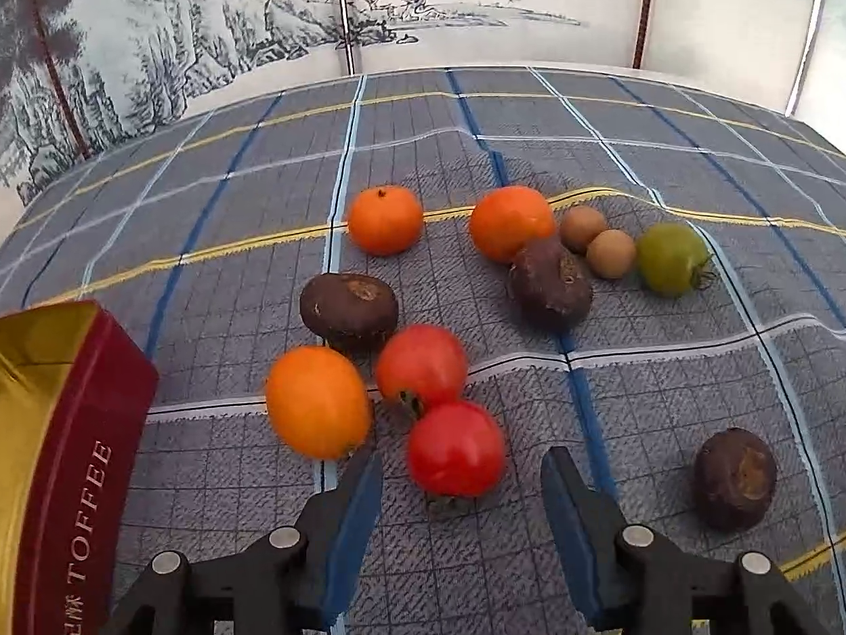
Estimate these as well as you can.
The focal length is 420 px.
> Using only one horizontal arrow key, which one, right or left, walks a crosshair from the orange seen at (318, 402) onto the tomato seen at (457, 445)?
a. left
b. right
b
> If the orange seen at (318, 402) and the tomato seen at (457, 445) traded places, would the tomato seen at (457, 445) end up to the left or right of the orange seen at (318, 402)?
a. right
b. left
b
